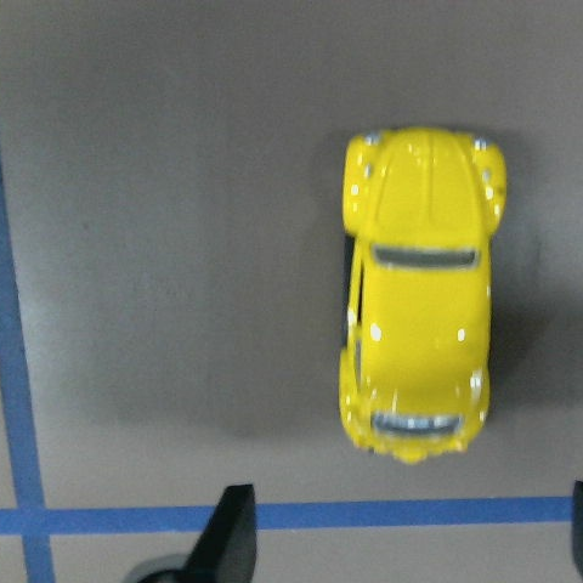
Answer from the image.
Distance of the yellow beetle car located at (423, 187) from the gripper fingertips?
The separation between the fingertips and the yellow beetle car measures 8.8cm.
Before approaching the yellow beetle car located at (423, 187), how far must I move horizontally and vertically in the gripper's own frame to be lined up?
The alignment correction needed for the yellow beetle car located at (423, 187) in gripper coordinates is 0.2cm to the right and 8.7cm up.
